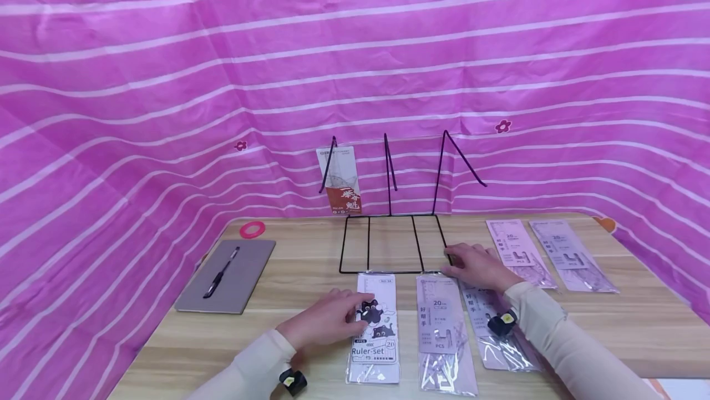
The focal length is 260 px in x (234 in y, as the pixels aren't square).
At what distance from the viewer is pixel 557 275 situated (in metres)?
0.539

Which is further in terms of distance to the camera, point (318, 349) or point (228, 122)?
point (228, 122)

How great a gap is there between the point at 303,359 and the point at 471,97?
627mm

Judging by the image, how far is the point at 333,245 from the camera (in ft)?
2.163

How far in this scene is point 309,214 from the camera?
0.743 meters

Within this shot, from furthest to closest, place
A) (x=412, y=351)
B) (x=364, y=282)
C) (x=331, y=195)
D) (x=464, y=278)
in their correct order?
(x=331, y=195) → (x=364, y=282) → (x=464, y=278) → (x=412, y=351)

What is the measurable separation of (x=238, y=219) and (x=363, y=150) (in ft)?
1.471

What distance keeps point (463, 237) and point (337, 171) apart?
364mm

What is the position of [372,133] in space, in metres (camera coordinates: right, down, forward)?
(0.030, -0.162, 0.572)

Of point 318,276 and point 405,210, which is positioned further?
point 405,210

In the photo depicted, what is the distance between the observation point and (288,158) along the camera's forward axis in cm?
59.2

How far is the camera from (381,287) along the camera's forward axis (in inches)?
21.44

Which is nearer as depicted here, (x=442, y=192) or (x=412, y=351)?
(x=412, y=351)

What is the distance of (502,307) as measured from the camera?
1.555 feet

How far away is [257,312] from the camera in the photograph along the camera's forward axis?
51.9 centimetres

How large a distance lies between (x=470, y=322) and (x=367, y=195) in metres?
0.385

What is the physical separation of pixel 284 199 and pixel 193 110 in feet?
1.048

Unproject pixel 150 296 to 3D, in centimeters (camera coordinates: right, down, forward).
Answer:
(-40.6, 20.8, 50.3)

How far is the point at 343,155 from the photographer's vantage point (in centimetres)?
56.4

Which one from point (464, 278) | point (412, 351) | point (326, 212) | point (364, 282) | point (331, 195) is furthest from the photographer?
point (326, 212)

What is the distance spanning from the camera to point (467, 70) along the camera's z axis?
492mm

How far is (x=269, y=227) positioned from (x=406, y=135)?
468 millimetres

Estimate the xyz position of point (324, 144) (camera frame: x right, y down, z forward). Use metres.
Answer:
(-0.074, -0.133, 0.559)
